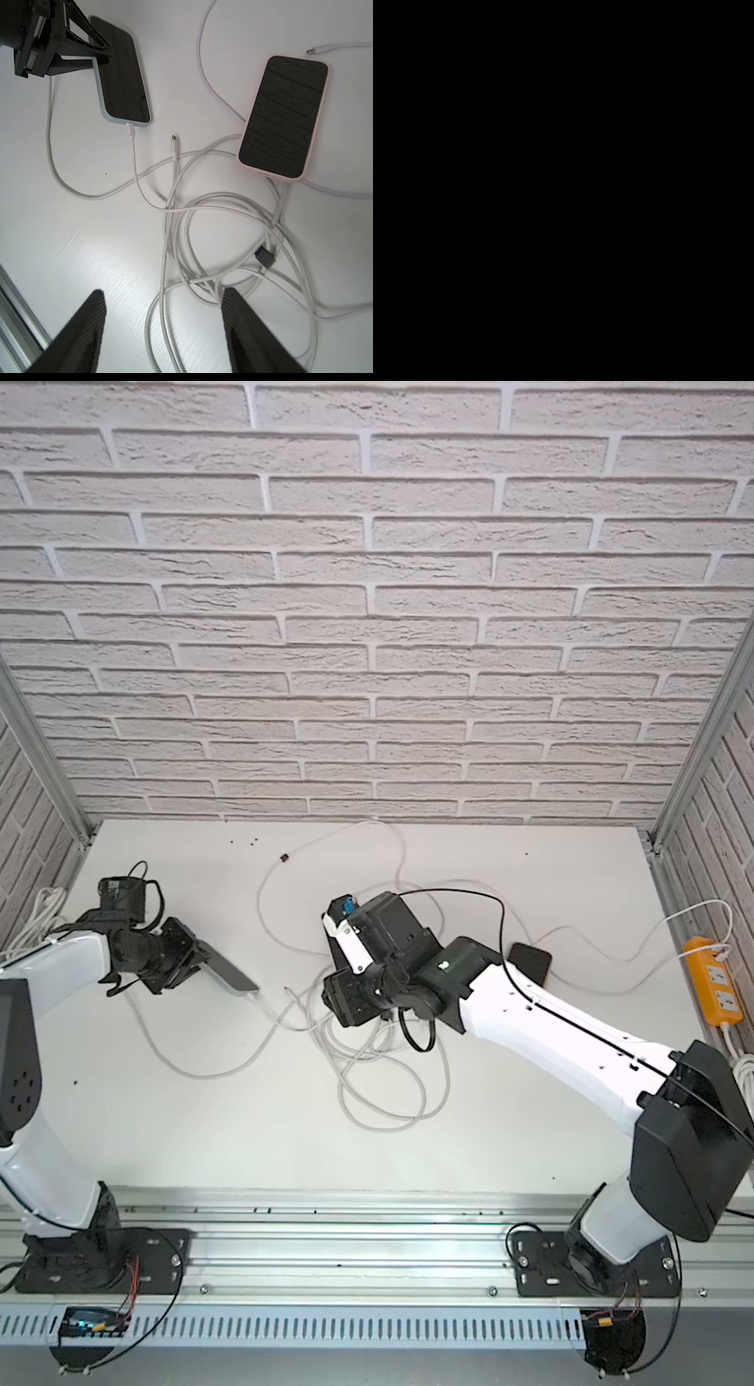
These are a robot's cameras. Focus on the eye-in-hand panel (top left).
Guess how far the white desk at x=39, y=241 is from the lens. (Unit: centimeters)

31.8

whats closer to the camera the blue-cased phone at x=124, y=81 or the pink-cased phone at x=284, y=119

pink-cased phone

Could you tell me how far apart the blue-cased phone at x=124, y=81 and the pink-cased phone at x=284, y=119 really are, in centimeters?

22.1

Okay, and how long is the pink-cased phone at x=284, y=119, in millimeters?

154

